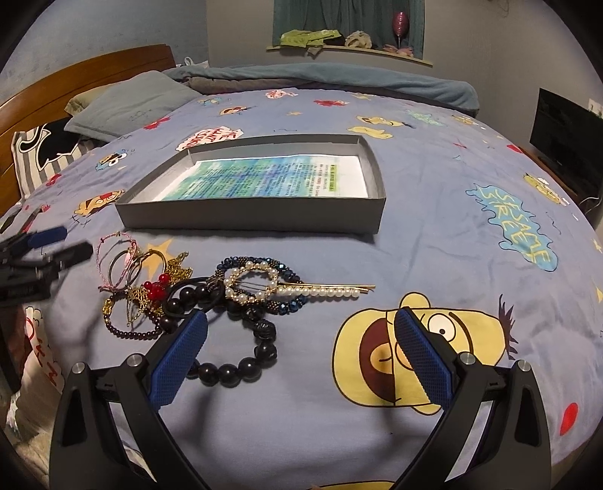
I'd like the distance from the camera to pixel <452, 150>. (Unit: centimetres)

38.7 centimetres

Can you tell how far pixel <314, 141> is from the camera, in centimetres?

32.3 centimetres

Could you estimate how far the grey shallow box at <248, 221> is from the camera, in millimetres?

199 millimetres

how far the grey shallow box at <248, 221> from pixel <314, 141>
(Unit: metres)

0.195 metres

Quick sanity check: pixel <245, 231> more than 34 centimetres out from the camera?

no

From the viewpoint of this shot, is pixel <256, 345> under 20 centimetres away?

yes

